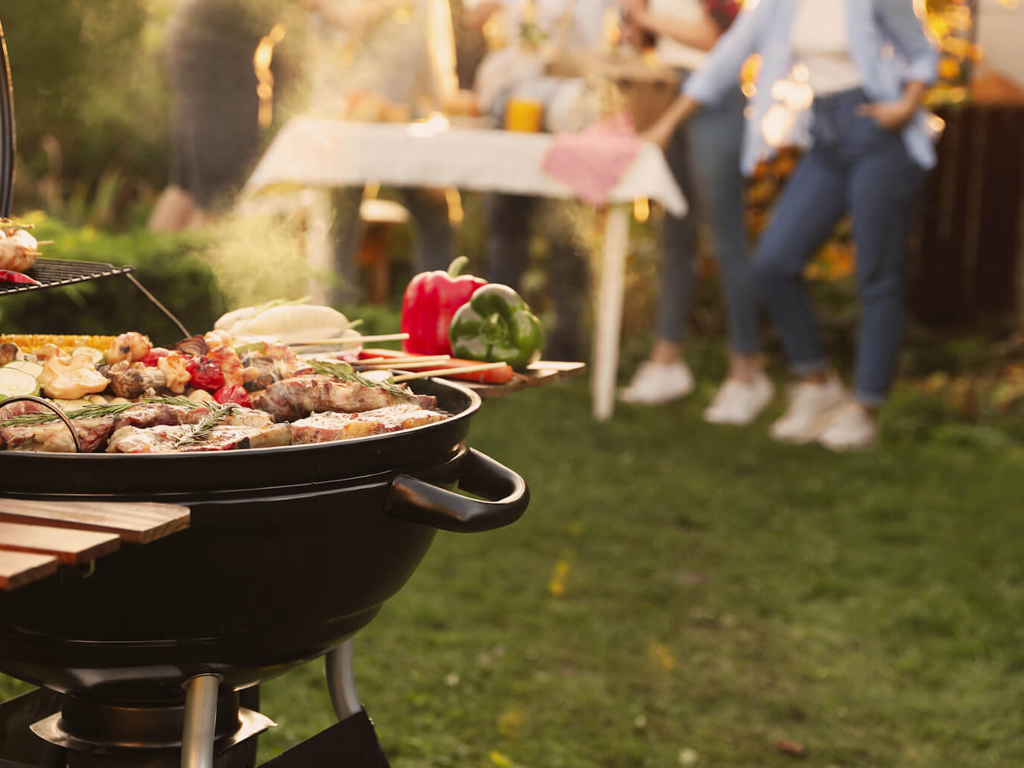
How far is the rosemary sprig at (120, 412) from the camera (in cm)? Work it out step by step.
Endpoints: (0, 414), (208, 414)
Real size ≈ 27.4 cm
Size in pixels = 208 - 0 = 208 px
Focal length ≈ 1370 px
Distance = focal length * real size / size in pixels = 1370 * 27.4 / 208 = 180.5 cm
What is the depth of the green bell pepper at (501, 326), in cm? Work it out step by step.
Endpoints: (448, 328), (543, 329)
Real size ≈ 16.9 cm
Size in pixels = sqrt((543 - 448)^2 + (329 - 328)^2) = 95 px
Distance = focal length * real size / size in pixels = 1370 * 16.9 / 95 = 243.7 cm
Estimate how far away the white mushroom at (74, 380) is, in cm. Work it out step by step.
Endpoints: (41, 387), (108, 379)
Real size ≈ 9.5 cm
Size in pixels = sqrt((108 - 41)^2 + (387 - 379)^2) = 67 px
Distance = focal length * real size / size in pixels = 1370 * 9.5 / 67 = 194.3 cm
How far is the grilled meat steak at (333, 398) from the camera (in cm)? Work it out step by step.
Endpoints: (259, 409), (426, 395)
Real size ≈ 24.2 cm
Size in pixels = sqrt((426 - 259)^2 + (409 - 395)^2) = 168 px
Distance = focal length * real size / size in pixels = 1370 * 24.2 / 168 = 197.3 cm
